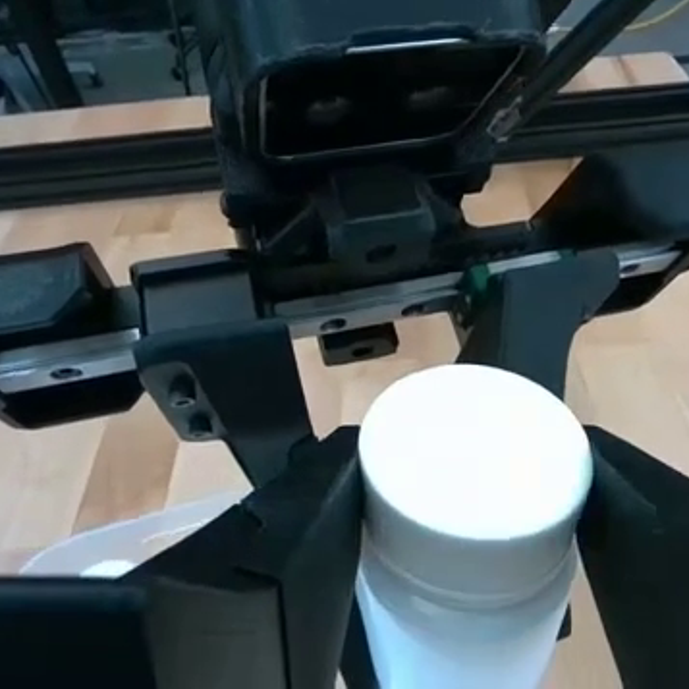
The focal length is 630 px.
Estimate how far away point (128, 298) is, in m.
0.13
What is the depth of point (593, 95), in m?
0.54
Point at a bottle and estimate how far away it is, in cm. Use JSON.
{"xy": [473, 446], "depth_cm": 9.6}
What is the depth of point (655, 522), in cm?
7.4
